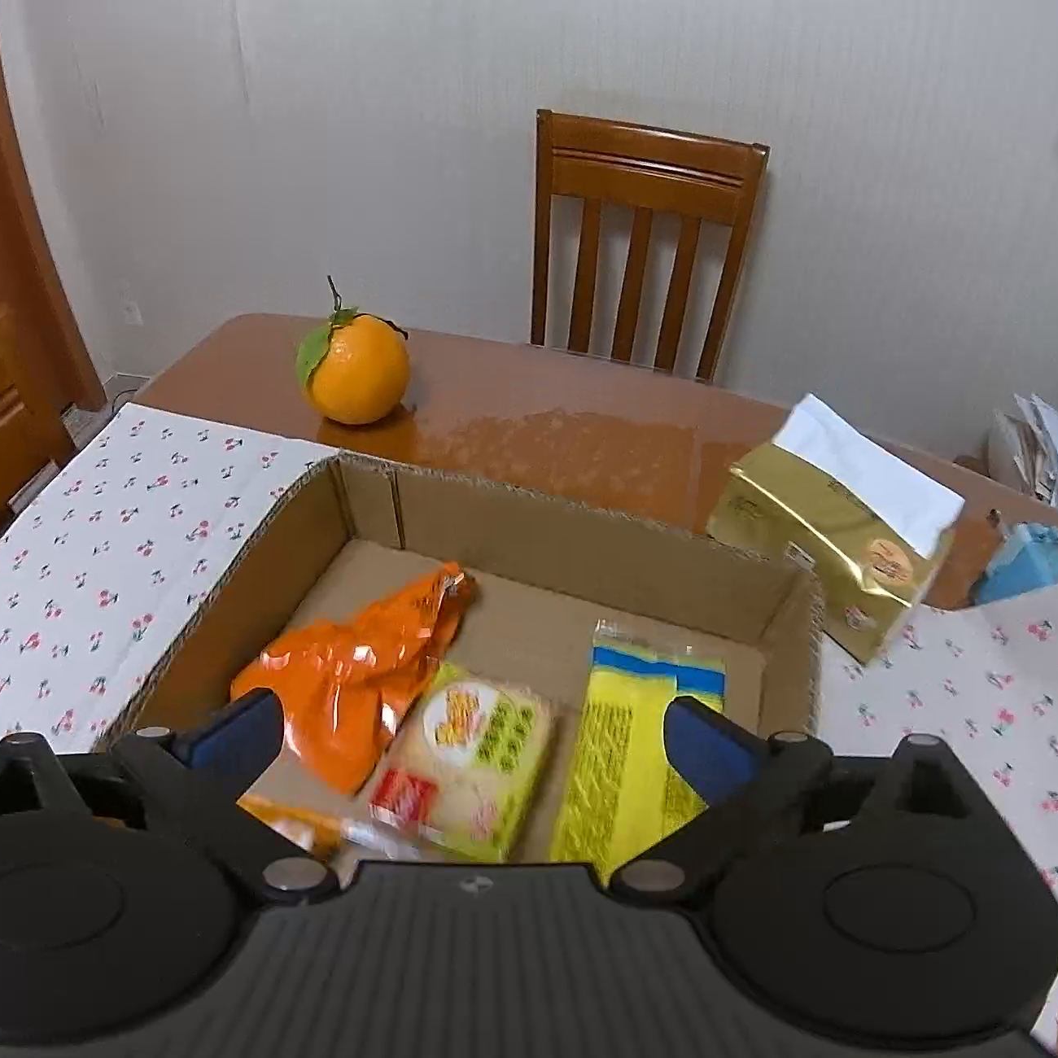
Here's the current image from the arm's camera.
As the camera sees it, how much left or right, up or down, and forward or back does the orange bag @ (351, 676) need to travel to get to the gold bag @ (839, 554)? Roughly is fine.
right by 10 inches; up by 2 inches; forward by 1 inch

To place the leaf @ (313, 354) at the open cardboard box @ (579, 530), which direction across the image would it travel, left or right?
right

In the image, should the leaf @ (313, 354) move up or down to reach the pale cake packet @ (489, 749)?
down

